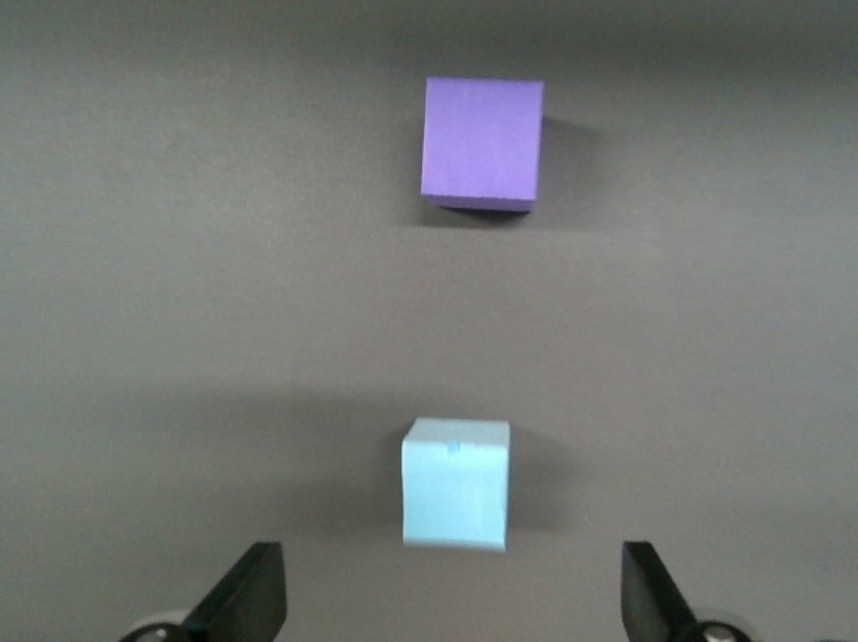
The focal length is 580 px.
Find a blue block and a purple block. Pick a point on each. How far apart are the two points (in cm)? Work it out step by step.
Blue block: pixel (457, 483), depth ≈ 32.2 cm
Purple block: pixel (481, 141), depth ≈ 30.2 cm
Gap across the image ≈ 18.5 cm
Depth gap = 32.2 − 30.2 = 2.0 cm
Straight-line distance = √(gap across the image² + depth gap²) = √(18.5² + 2.0²) = 18.6 cm
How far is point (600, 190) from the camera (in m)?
0.358
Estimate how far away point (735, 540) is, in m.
0.382
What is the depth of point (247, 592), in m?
0.128
